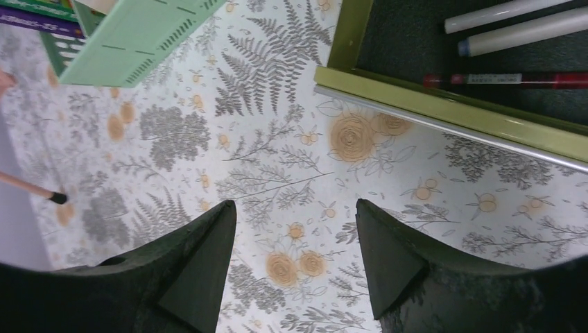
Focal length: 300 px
How far are the tips of the gripper jaws from the red pen?
A) 6.6 in
B) 13.6 in
A
Lateral offset, tool tip to the marker located at (x=558, y=24)?
A) right 6.1 in
B) left 6.1 in
A
How much reach is still needed along the approach axis to get level with the marker located at (x=558, y=24)?
A) 0.9 in
B) 0.5 in
C) 3.8 in
D) 1.9 in
C
